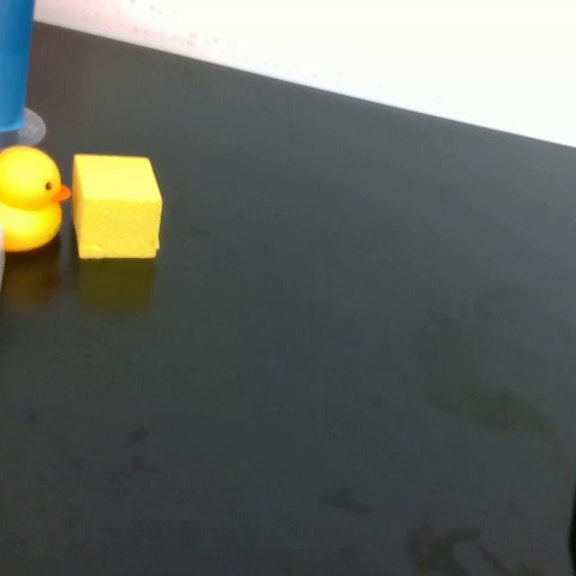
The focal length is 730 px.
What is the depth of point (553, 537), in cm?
38.9
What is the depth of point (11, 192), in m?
0.417
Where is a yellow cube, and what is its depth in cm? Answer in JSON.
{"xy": [117, 205], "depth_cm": 43.3}
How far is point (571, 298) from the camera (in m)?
0.554
